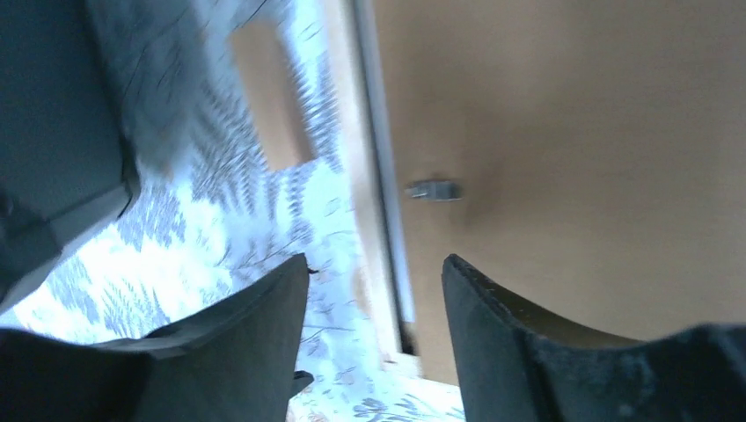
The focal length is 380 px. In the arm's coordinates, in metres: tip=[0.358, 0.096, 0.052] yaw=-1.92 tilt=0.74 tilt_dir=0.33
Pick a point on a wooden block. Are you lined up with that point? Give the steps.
Wooden block: at (270, 90)
Spot straight below the gripper: (406, 238)
Error right in the image ≈ -0.081 m
Error up in the image ≈ 0.064 m
Image right, in the arm's axes = (cos(yaw), sin(yaw)) = (cos(-1.92), sin(-1.92)) = (-0.342, -0.940)
Image up, in the arm's axes = (-sin(yaw), cos(yaw)) = (0.940, -0.342)
Move = error right × image right + error up × image up = -0.081 × (-0.342, -0.940) + 0.064 × (0.940, -0.342) = (0.088, 0.054) m
Target = tip + move = (0.358, 0.096) + (0.088, 0.054) = (0.446, 0.150) m
Length of the move = √(0.088² + 0.054²) = 0.103 m
Lined up (within 0.02 m)? 0.103 ≥ 0.02, so no
